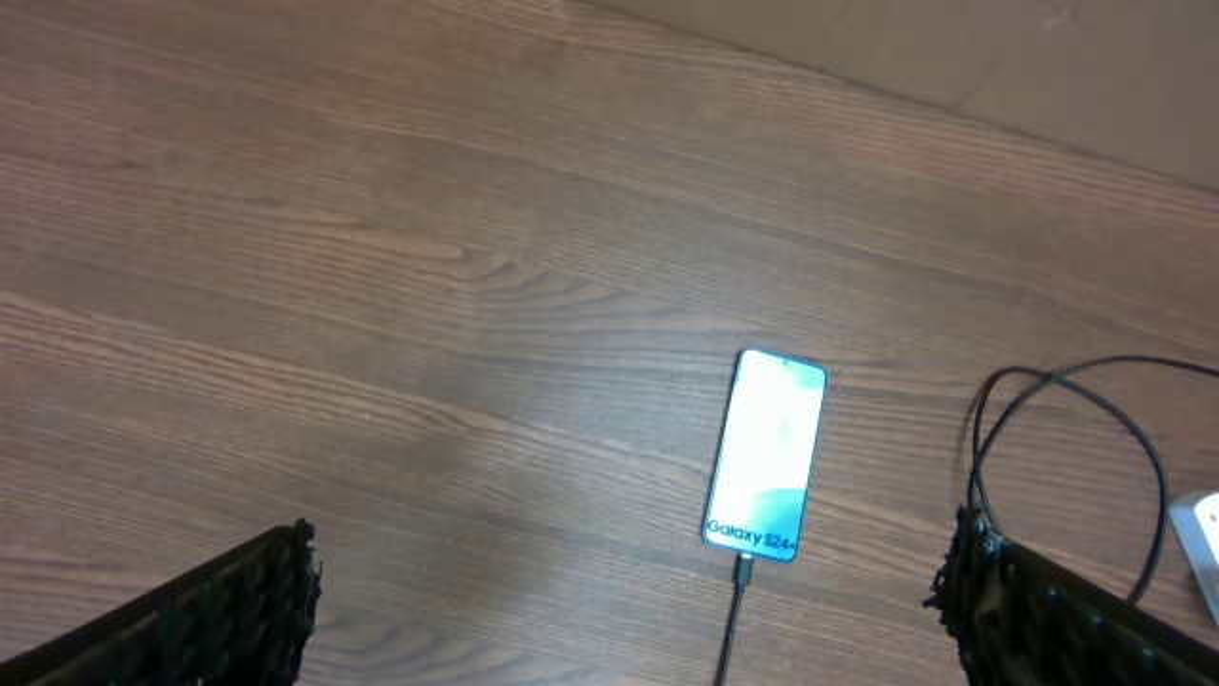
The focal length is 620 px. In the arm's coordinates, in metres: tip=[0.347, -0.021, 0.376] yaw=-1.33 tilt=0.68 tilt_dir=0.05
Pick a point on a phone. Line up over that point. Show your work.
Phone: at (766, 454)
Where the gripper would land: (529, 493)
Gap right in the picture ≈ 0.185 m
Gap up in the picture ≈ 0.031 m
Picture right, in the arm's axes = (cos(yaw), sin(yaw)) = (cos(-1.33), sin(-1.33)) = (0.238, -0.971)
Picture up, in the arm's axes = (-sin(yaw), cos(yaw)) = (0.971, 0.238)
Move = gap right · picture right + gap up · picture up = 0.185 · (0.238, -0.971) + 0.031 · (0.971, 0.238) = (0.074, -0.172) m
New position = tip + move = (0.347, -0.021) + (0.074, -0.172) = (0.421, -0.193) m
Length of the move = √(0.074² + (-0.172)²) = 0.187 m
Already lined up (within 0.02 m)? 0.187 ≥ 0.02, so no
